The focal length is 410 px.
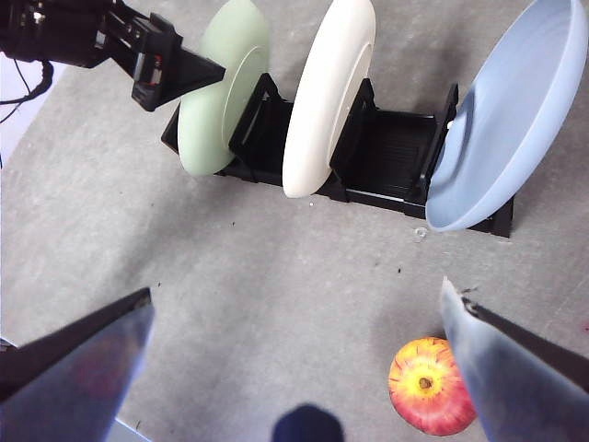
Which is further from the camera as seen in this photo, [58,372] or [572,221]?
[572,221]

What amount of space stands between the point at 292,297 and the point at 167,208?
239mm

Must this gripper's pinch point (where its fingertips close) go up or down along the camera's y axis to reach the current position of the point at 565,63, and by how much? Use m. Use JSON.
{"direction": "up", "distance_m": 0.115}

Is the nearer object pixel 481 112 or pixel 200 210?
pixel 481 112

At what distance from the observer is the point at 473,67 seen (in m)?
0.475

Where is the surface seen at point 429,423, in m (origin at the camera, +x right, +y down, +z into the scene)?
(0.092, 0.147, 0.300)

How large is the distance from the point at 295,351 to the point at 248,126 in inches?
10.20

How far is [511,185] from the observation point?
10.35 inches

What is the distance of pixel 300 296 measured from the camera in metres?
0.443

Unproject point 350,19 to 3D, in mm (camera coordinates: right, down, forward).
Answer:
(37, -152, 316)

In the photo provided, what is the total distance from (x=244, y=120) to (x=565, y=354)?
430mm

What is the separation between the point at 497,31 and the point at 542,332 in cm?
34.0

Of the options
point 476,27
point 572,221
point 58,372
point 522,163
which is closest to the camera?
point 58,372

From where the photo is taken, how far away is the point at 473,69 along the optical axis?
0.474 metres

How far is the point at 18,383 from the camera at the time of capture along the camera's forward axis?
0.074m

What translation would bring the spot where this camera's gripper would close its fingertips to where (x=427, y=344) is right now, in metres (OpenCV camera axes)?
(0.096, 0.070, 0.185)

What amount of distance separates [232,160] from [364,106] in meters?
0.176

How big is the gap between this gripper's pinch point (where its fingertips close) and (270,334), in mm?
320

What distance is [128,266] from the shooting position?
1.834 ft

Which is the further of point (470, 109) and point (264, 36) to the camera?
point (264, 36)

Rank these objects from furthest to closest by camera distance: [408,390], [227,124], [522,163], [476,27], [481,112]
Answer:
[476,27], [227,124], [481,112], [408,390], [522,163]

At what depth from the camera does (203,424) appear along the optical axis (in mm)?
427

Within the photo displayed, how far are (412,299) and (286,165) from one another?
0.180m

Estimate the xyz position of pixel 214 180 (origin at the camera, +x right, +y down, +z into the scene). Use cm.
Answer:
(-11.8, -5.3, 56.2)

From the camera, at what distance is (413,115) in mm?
456

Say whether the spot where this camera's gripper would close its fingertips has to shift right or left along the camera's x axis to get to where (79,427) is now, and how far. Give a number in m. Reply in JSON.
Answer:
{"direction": "left", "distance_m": 0.048}

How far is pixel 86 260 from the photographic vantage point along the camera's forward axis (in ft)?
1.953
